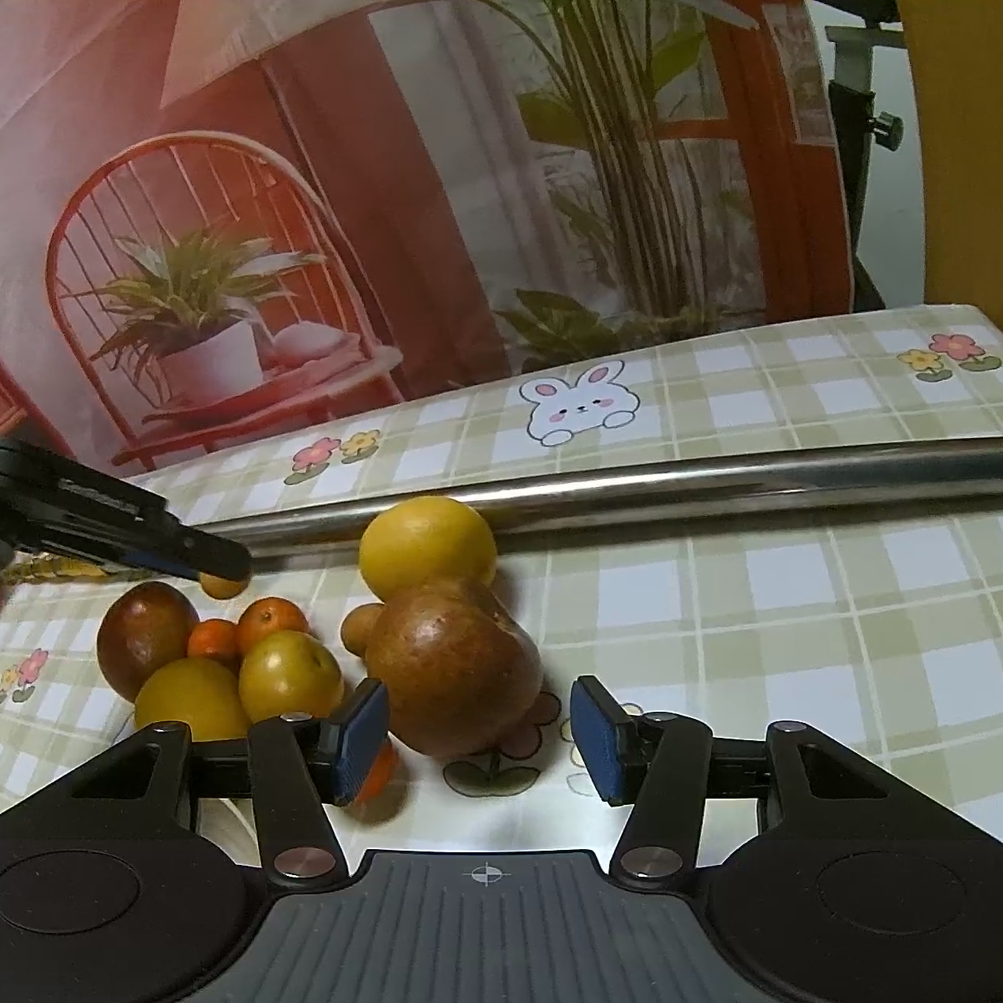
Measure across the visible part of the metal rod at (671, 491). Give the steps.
Physical size ~ 2.6 cm
Edges: (669, 461), (674, 520)
Apparent size = sqrt((674 - 669)**2 + (520 - 461)**2) = 59 px
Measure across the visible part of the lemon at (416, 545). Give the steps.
Physical size ~ 5.9 cm
Edges: (358, 555), (492, 534)
Apparent size = sqrt((492 - 358)**2 + (555 - 534)**2) = 136 px
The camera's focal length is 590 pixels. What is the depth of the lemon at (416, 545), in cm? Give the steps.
Depth = focal length * physical size / apparent size = 590 * 5.9 / 136 = 25.6 cm
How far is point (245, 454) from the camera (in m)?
0.482
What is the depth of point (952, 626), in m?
0.173
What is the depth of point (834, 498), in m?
0.220
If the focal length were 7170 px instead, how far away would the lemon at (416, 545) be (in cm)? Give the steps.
Depth = focal length * physical size / apparent size = 7170 * 5.9 / 136 = 311.1 cm
